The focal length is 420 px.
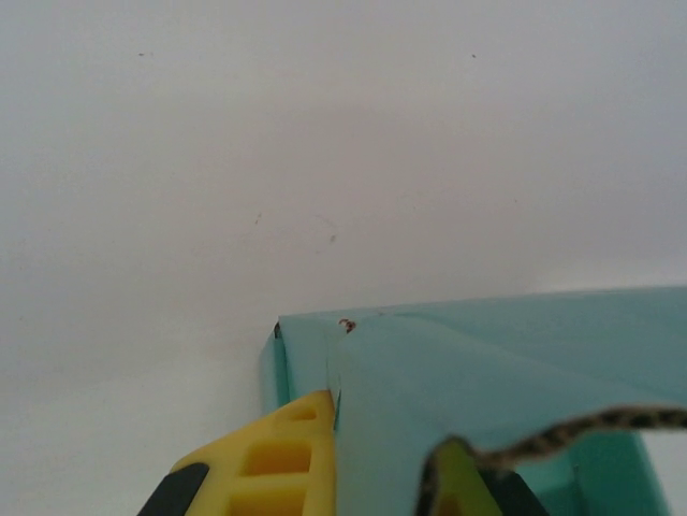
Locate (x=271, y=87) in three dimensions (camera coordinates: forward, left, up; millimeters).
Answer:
(234, 38, 95)

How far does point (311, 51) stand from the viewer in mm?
248

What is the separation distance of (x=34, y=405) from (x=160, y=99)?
0.15 metres

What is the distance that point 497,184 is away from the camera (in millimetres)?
247

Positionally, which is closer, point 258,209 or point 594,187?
point 258,209

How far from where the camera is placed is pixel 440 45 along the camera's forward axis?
0.894 ft

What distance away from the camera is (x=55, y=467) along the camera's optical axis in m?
0.16

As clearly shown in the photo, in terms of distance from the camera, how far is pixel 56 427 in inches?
6.42

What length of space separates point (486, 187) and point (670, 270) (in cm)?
12.8

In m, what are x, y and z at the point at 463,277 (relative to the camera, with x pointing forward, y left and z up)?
(0.223, -0.066, -0.010)

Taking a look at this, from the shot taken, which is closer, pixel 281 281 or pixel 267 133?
pixel 281 281

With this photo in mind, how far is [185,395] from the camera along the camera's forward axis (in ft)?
0.58

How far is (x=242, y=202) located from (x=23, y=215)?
9.5 centimetres

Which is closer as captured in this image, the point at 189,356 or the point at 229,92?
the point at 189,356

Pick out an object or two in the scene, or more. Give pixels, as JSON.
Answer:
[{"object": "braided cable", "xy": [580, 428]}, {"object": "paper box", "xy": [515, 364]}]

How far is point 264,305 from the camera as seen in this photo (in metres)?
0.20

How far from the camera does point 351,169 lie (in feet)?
0.75

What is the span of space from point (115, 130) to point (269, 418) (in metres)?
0.19
